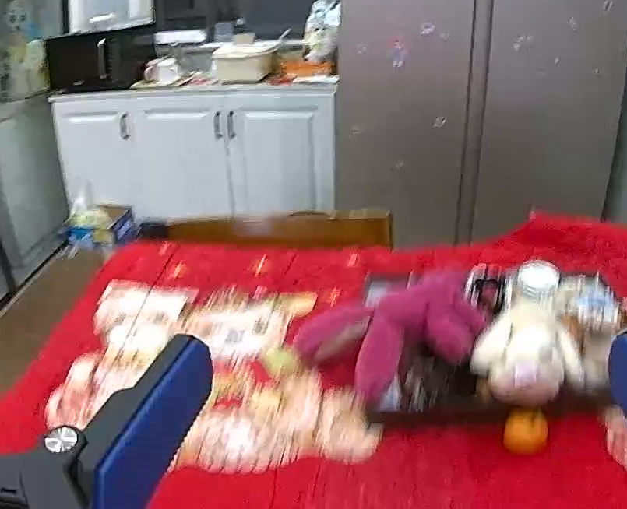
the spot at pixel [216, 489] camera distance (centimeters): 37.3
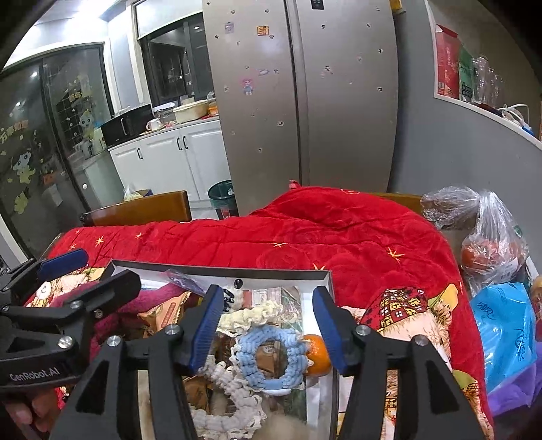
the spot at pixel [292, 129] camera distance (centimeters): 90.7
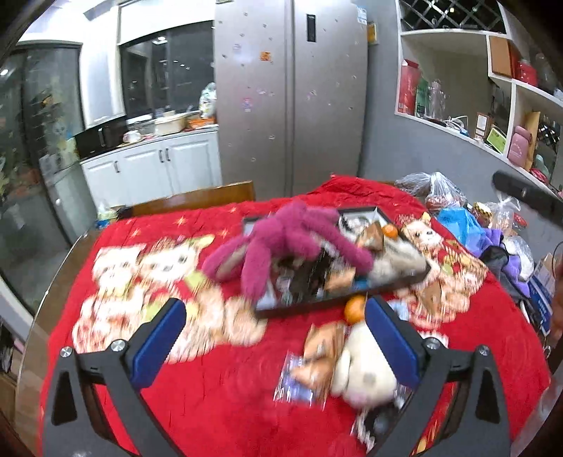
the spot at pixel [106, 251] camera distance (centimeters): 38.4
